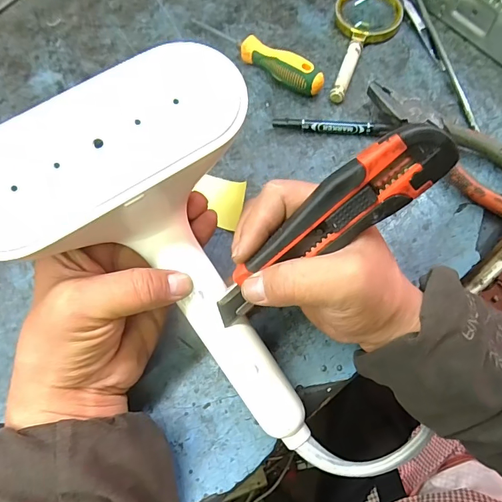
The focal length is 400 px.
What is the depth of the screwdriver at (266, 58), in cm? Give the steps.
Edges: (193, 19), (319, 91)
True span across the view ≈ 14.0 cm
Span in the image = sqrt((319 - 193)^2 + (91 - 19)^2) = 145 px
Depth = focal length * true span / span in the image = 400 * 14.0 / 145 = 38.6 cm
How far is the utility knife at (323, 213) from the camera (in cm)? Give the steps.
Edges: (218, 302), (449, 137)
True span across the view ≈ 16.8 cm
Span in the image = sqrt((449 - 218)^2 + (302 - 137)^2) = 284 px
Depth = focal length * true span / span in the image = 400 * 16.8 / 284 = 23.7 cm
